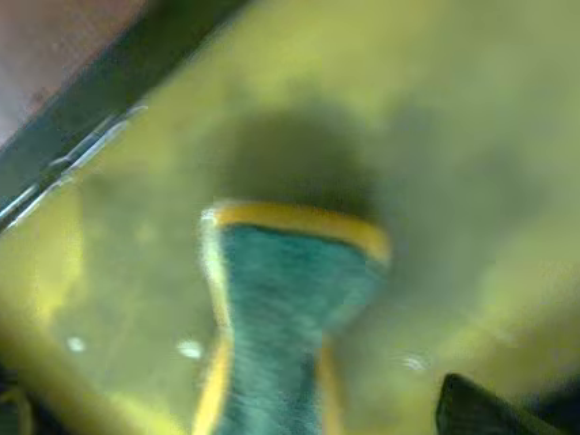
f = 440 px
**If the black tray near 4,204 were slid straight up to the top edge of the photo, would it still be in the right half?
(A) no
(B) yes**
A

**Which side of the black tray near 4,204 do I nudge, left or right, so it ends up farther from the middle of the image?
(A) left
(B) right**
B

